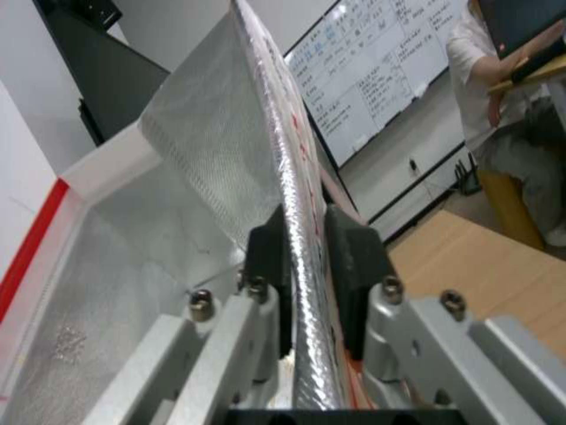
Q1. What depth would a depth sensor at the camera report for the point at (433,159) in m? Answer in JSON.
A1. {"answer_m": 2.67}

Q2. Between the point at (453,166) and the point at (389,48), what's the distance in m? Answer in JSON.
A2. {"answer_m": 1.03}

Q3. What is the depth value of the point at (389,48) in m? Answer in JSON.
A3. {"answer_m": 2.31}

